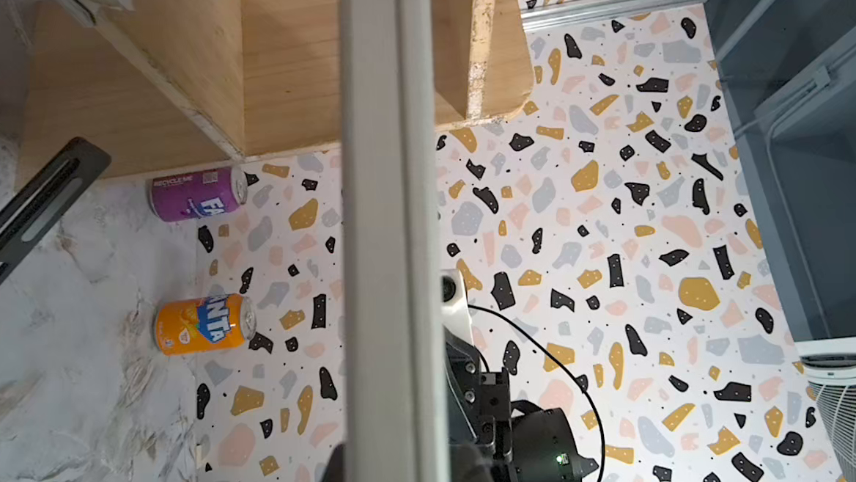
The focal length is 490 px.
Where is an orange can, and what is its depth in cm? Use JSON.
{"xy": [215, 322], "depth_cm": 61.1}
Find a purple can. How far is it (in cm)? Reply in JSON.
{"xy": [200, 194], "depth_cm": 63.6}
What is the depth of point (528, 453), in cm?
40.9
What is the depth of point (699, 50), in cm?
89.5
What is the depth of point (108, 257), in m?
0.555
